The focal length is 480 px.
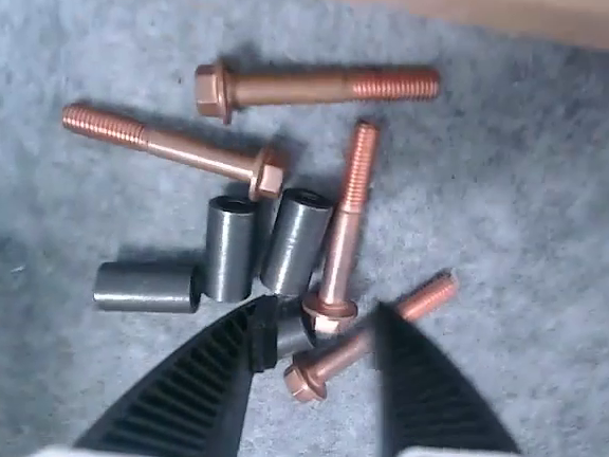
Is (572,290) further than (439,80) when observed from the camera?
Yes

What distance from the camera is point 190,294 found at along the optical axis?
0.553ft

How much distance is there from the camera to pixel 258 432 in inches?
8.25

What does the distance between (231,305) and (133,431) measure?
0.11m

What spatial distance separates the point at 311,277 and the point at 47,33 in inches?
4.74

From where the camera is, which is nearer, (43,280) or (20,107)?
(20,107)

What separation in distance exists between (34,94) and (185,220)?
6.4 cm

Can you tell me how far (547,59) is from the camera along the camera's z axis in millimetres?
152

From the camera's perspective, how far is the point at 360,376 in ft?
0.65

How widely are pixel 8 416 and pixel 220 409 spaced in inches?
6.72

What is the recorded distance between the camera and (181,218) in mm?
176

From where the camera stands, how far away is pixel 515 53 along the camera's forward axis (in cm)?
15.2

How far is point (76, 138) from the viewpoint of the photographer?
0.17m

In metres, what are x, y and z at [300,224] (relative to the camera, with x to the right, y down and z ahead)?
(-0.001, -0.001, 0.158)

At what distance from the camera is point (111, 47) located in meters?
0.16

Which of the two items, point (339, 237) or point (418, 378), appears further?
point (339, 237)

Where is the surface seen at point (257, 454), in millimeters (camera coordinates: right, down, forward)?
(-21, 101, 214)

